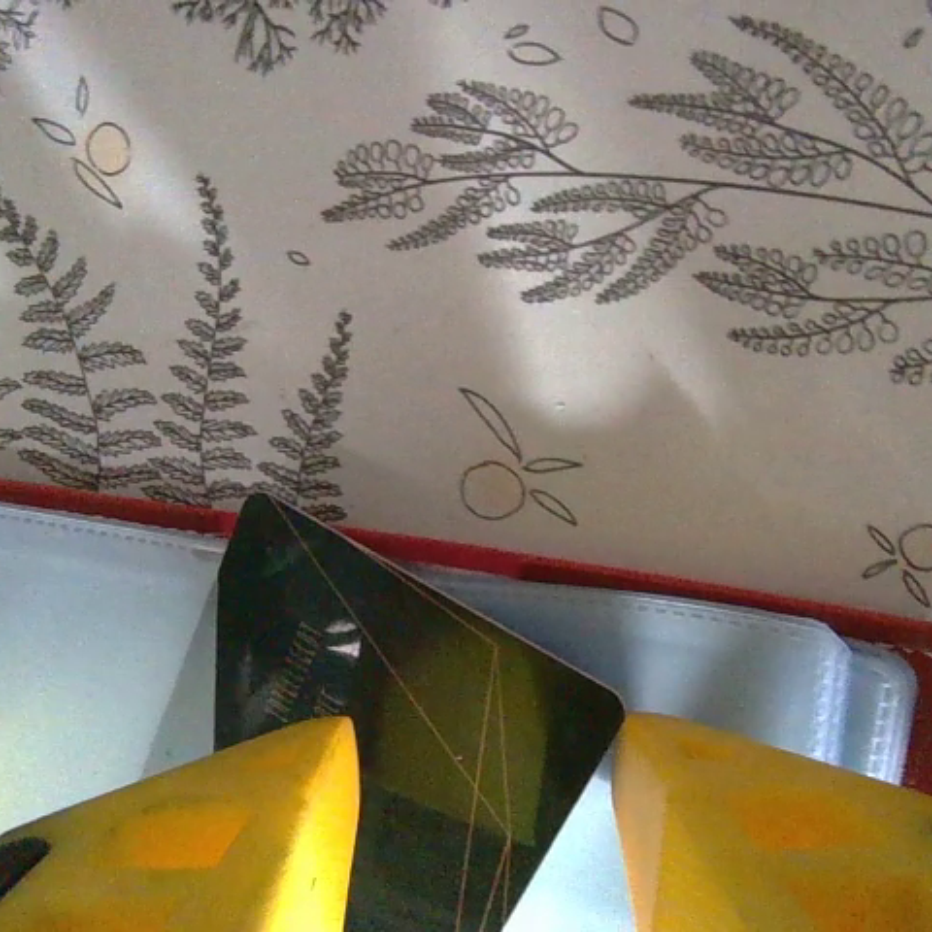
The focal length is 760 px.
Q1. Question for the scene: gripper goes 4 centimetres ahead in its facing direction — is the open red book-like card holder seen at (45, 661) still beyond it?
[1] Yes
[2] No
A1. [2] No

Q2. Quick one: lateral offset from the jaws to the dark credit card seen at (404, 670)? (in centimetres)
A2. 1.0 centimetres to the left

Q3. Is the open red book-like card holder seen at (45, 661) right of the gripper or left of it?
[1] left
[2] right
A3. [1] left

